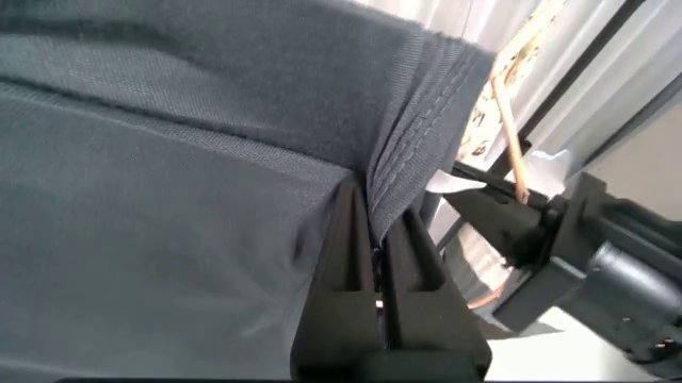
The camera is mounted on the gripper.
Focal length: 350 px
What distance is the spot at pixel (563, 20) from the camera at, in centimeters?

118.7 centimeters

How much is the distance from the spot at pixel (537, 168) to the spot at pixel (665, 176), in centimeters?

51.4 centimeters

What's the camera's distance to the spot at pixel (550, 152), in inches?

75.5 inches

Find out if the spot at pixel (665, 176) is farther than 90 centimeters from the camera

yes

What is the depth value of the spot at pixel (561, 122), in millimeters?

1667 millimeters

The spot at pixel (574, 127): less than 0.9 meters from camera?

no

